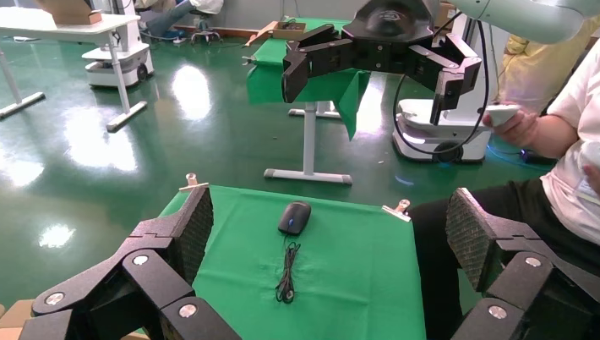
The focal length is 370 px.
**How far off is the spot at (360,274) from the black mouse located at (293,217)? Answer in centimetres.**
Approx. 19.7 centimetres.

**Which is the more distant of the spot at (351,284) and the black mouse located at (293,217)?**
The black mouse located at (293,217).

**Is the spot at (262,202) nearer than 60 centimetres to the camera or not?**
No.

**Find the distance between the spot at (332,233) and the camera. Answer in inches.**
Approx. 32.5 inches.

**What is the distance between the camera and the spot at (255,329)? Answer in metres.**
Approx. 0.619 metres.

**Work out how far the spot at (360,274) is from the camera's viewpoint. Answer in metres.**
Approx. 0.729 metres.

